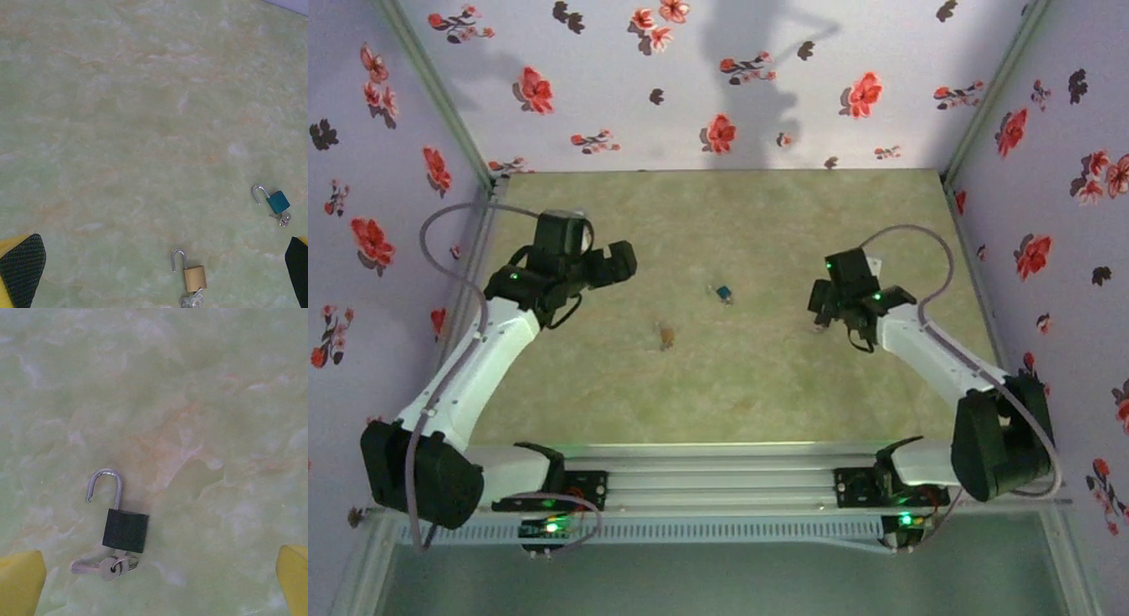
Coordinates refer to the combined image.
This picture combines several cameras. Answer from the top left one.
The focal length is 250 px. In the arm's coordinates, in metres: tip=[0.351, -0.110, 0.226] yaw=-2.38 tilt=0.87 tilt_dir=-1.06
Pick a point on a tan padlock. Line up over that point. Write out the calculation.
Tan padlock: pixel (195, 276)
Spot straight below the gripper: (113, 236)
Error right in the picture ≈ 0.097 m
Error up in the picture ≈ -0.044 m
Picture right, in the arm's axes = (cos(yaw), sin(yaw)) = (cos(-2.38), sin(-2.38)) = (-0.724, -0.690)
Picture up, in the arm's axes = (-sin(yaw), cos(yaw)) = (0.690, -0.724)
Move = error right * picture right + error up * picture up = 0.097 * (-0.724, -0.690) + (-0.044) * (0.690, -0.724) = (-0.101, -0.035) m
New position = tip + move = (0.351, -0.110) + (-0.101, -0.035) = (0.250, -0.145) m
Distance to move = sqrt((-0.101)^2 + (-0.035)^2) = 0.107 m
Already lined up (within 0.02 m)? 0.107 >= 0.02, so no
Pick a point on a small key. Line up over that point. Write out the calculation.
Small key: pixel (284, 219)
Spot straight below the gripper: (113, 236)
Error right in the picture ≈ 0.232 m
Error up in the picture ≈ 0.025 m
Picture right, in the arm's axes = (cos(yaw), sin(yaw)) = (cos(-2.38), sin(-2.38)) = (-0.724, -0.690)
Picture up, in the arm's axes = (-sin(yaw), cos(yaw)) = (0.690, -0.724)
Move = error right * picture right + error up * picture up = 0.232 * (-0.724, -0.690) + 0.025 * (0.690, -0.724) = (-0.151, -0.178) m
New position = tip + move = (0.351, -0.110) + (-0.151, -0.178) = (0.200, -0.288) m
Distance to move = sqrt((-0.151)^2 + (-0.178)^2) = 0.233 m
Already lined up (within 0.02 m)? 0.233 >= 0.02, so no
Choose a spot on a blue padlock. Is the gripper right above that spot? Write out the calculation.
Blue padlock: pixel (278, 202)
Spot straight below the gripper: (113, 236)
Error right in the picture ≈ 0.220 m
Error up in the picture ≈ 0.047 m
Picture right, in the arm's axes = (cos(yaw), sin(yaw)) = (cos(-2.38), sin(-2.38)) = (-0.724, -0.690)
Picture up, in the arm's axes = (-sin(yaw), cos(yaw)) = (0.690, -0.724)
Move = error right * picture right + error up * picture up = 0.220 * (-0.724, -0.690) + 0.047 * (0.690, -0.724) = (-0.127, -0.186) m
New position = tip + move = (0.351, -0.110) + (-0.127, -0.186) = (0.224, -0.296) m
Distance to move = sqrt((-0.127)^2 + (-0.186)^2) = 0.225 m
Lined up (within 0.02 m)? 0.225 >= 0.02, so no
